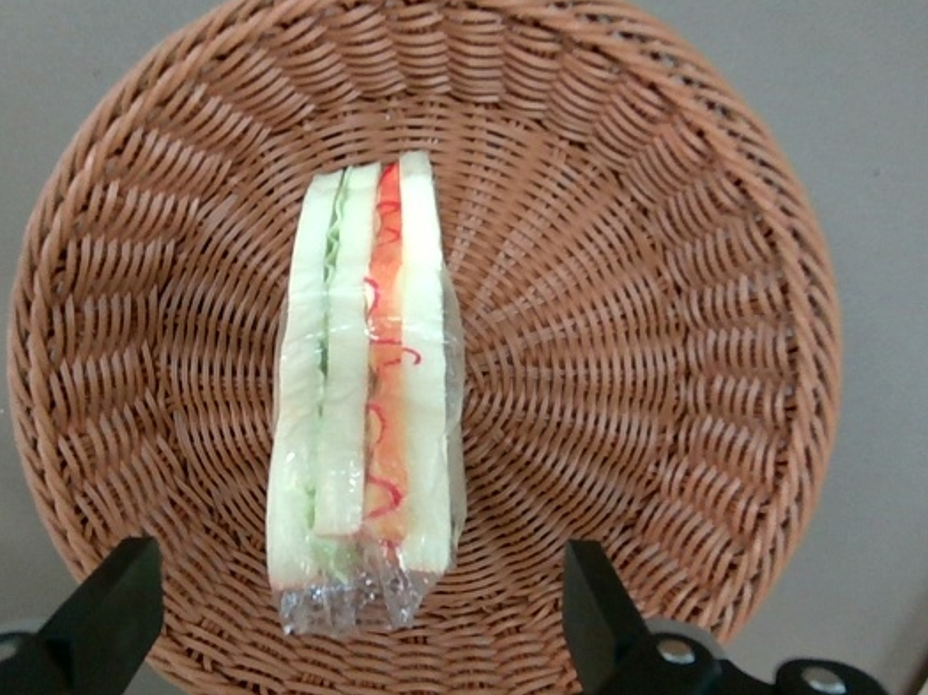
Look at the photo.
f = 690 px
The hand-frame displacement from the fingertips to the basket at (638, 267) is 10.0 centimetres right, 5.9 centimetres up and 11.8 centimetres forward.
